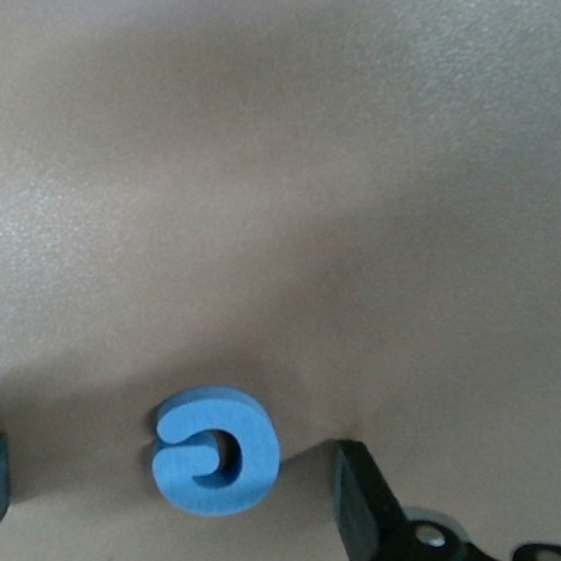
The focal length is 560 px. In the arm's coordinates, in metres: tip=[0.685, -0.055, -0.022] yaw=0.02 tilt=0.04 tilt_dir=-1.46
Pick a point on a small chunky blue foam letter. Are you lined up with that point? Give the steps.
Small chunky blue foam letter: at (204, 484)
Spot straight below the gripper: (172, 467)
Gap right in the picture ≈ 0.010 m
Gap up in the picture ≈ 0.007 m, ignoring height (the point only appears below the landing spot because of the viewpoint)
Picture right, in the arm's axes = (cos(yaw), sin(yaw)) = (cos(0.02), sin(0.02)) = (1.000, 0.020)
Picture up, in the arm's axes = (-sin(yaw), cos(yaw)) = (-0.020, 1.000)
Move = gap right × picture right + gap up × picture up = 0.010 × (1.000, 0.020) + 0.007 × (-0.020, 1.000) = (0.010, 0.007) m
New position = tip + move = (0.685, -0.055) + (0.010, 0.007) = (0.695, -0.048) m
Length of the move = √(0.010² + 0.007²) = 0.012 m
Lined up (within 0.02 m)? 0.012 < 0.02, so yes
